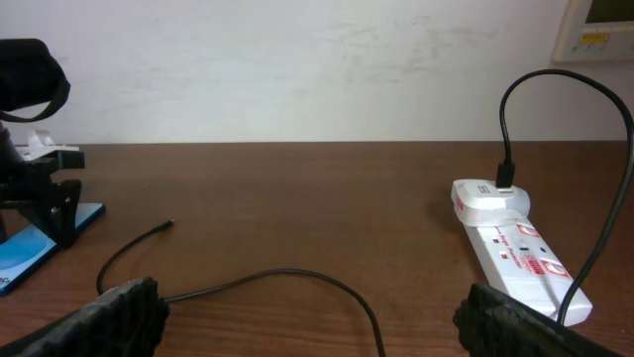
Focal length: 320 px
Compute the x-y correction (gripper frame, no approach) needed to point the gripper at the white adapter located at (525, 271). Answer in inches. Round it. 7 in to the right, 5 in down.
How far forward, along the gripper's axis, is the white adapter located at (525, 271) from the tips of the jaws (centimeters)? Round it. 16 cm.
